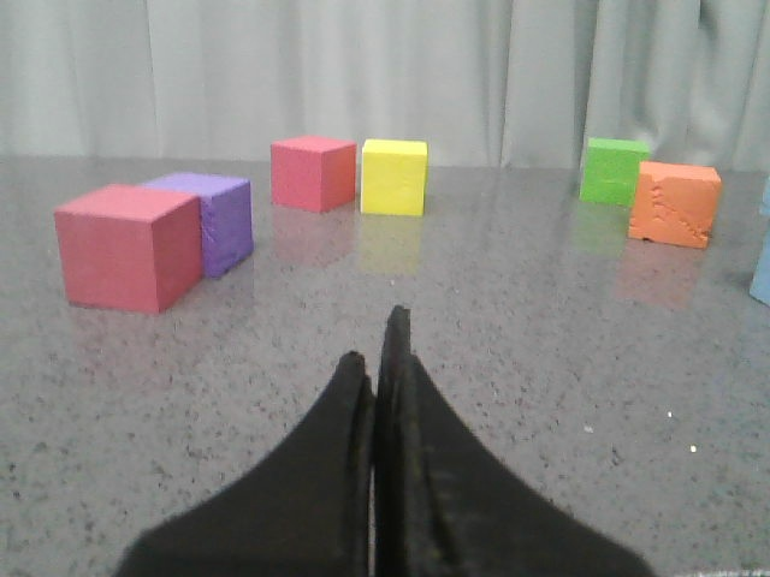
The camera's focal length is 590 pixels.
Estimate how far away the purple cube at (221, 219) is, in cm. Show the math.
Real size: about 7.2 cm
Endpoints: (189, 173), (246, 255)
Apparent size = sqrt((246 - 189)^2 + (255 - 173)^2) = 100 px
Depth = focal length * real size / apparent size = 590 * 7.2 / 100 = 42.5 cm
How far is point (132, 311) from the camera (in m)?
0.354
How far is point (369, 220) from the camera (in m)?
0.546
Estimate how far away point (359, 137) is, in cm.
76.9
